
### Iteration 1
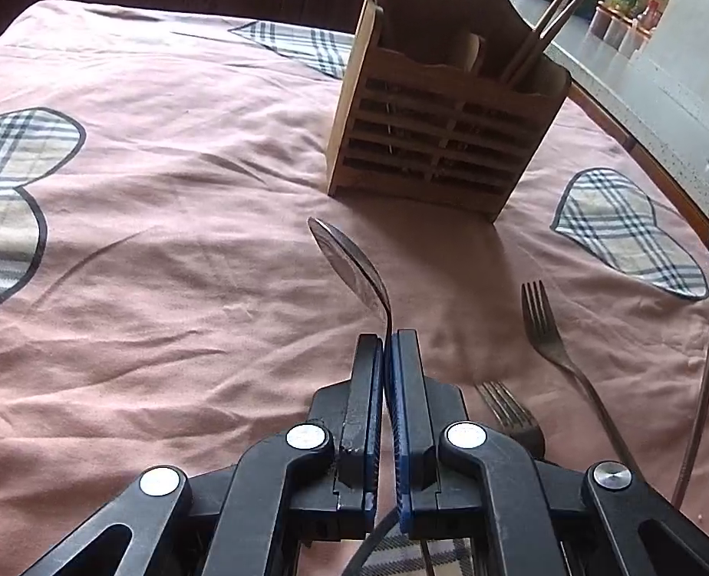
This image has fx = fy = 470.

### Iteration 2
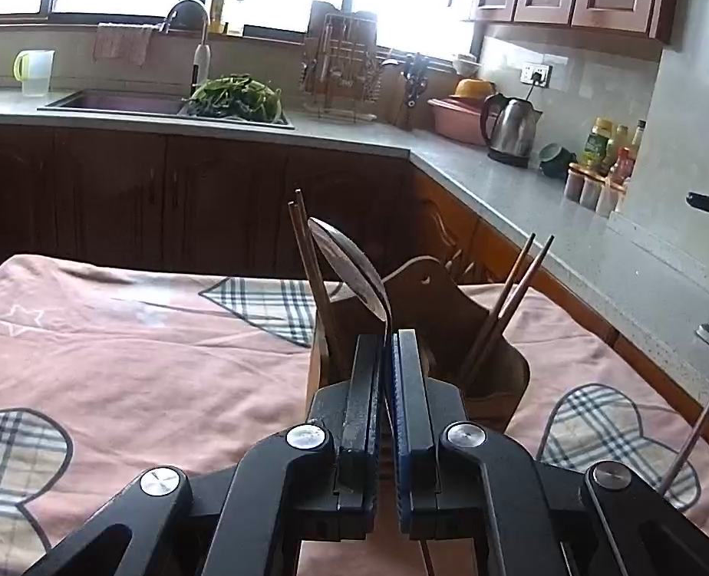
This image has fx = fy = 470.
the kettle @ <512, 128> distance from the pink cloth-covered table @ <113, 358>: 138.9 centimetres
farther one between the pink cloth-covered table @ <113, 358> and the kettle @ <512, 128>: the kettle
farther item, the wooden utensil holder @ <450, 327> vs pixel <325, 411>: the wooden utensil holder @ <450, 327>
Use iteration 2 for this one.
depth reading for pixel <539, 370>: 54.0 centimetres
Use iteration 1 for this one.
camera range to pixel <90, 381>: 19.4 centimetres
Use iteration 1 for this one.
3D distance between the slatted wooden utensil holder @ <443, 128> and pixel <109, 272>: 22.9 centimetres
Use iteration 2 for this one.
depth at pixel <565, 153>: 136.1 centimetres
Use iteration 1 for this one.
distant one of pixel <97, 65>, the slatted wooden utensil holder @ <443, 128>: pixel <97, 65>
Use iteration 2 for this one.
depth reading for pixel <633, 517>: 5.8 centimetres
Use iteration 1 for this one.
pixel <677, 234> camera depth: 44.3 centimetres
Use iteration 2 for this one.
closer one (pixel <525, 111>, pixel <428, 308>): pixel <428, 308>
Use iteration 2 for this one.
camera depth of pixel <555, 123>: 148.9 centimetres
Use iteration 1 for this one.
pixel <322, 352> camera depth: 24.7 centimetres
